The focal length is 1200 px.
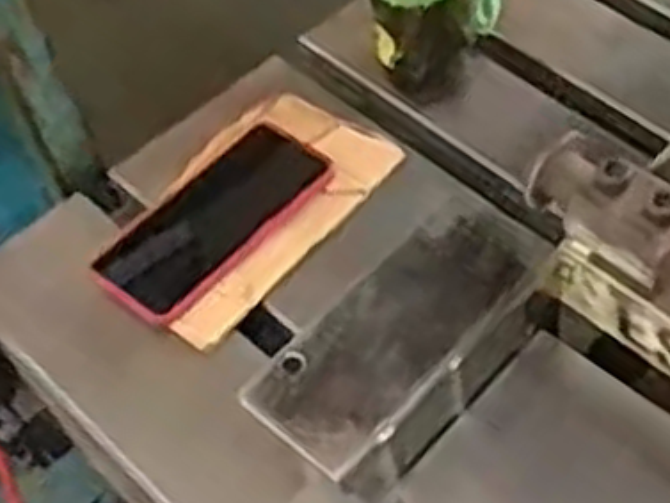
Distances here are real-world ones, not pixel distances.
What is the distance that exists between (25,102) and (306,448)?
0.63 meters

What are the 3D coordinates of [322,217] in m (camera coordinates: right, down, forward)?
(-0.008, -0.023, 0.813)

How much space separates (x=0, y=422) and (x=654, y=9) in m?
0.55

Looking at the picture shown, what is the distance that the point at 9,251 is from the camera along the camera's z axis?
852 millimetres

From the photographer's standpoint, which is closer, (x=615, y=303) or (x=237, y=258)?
(x=615, y=303)

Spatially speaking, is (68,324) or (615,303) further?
(68,324)

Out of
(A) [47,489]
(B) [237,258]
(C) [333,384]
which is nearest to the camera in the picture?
(C) [333,384]

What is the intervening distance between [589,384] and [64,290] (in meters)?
0.38

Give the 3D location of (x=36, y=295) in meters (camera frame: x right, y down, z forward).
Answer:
(-0.198, 0.030, 0.828)

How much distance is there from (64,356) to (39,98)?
1.143ft

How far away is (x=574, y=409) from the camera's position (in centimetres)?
61.7

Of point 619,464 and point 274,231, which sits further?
point 274,231

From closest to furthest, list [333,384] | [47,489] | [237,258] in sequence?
[333,384] → [237,258] → [47,489]

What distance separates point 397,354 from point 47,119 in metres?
0.61

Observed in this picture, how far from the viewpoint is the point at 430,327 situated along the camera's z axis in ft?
1.96

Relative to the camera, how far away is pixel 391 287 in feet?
2.01

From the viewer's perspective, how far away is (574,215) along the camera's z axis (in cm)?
59.2

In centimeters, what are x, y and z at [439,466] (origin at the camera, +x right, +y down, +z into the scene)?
(5.3, 10.9, 60.5)

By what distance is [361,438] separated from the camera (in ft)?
1.84

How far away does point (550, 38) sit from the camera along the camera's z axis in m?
0.85

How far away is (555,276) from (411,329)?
3.30 inches

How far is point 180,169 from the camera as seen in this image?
34.38 inches

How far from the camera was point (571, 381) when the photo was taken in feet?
2.02
